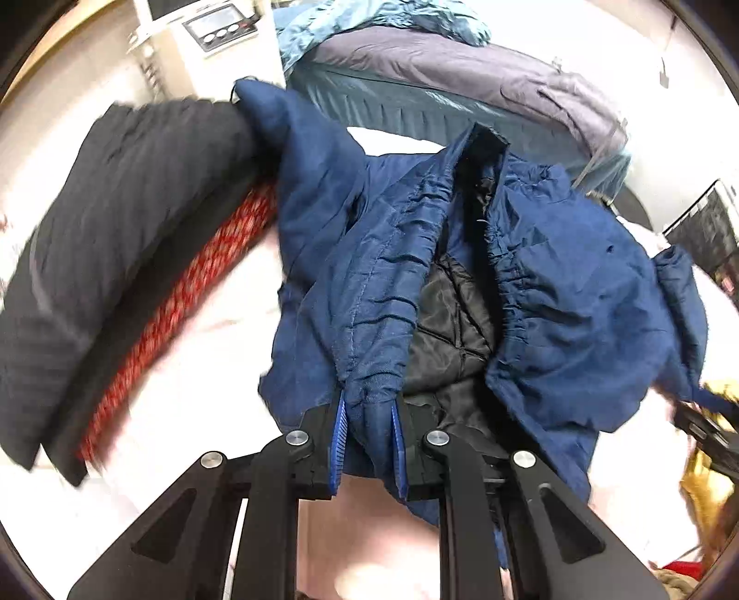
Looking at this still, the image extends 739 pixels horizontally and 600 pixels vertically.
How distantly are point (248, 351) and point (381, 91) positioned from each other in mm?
936

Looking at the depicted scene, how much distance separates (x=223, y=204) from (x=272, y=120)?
0.339 feet

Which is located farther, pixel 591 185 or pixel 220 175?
pixel 591 185

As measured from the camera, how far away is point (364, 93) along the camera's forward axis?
80.2cm

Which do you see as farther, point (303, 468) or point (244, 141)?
point (244, 141)

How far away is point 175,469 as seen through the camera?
0.759ft

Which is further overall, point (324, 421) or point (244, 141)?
point (244, 141)

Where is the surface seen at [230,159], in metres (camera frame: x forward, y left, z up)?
(0.232, 0.140, 0.153)

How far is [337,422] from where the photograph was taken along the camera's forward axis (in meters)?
0.09

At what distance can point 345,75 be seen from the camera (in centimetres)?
77.2

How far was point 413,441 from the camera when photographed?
0.08m

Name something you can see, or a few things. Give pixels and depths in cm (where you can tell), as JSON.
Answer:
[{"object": "red patterned cloth", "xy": [202, 286], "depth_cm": 29.1}, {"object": "navy blue jacket", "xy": [347, 240]}, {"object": "dark striped garment", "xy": [115, 258]}, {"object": "white appliance", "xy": [216, 27]}, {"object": "grey blanket", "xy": [439, 64]}]

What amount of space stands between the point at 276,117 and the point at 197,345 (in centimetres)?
26.7

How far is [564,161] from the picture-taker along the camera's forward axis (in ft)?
1.83

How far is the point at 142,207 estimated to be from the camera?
18.2 cm

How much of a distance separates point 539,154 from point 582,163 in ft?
0.42

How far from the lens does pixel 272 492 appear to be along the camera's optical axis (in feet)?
0.18

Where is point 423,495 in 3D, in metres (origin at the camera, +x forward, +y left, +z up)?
(0.063, -0.014, -0.050)
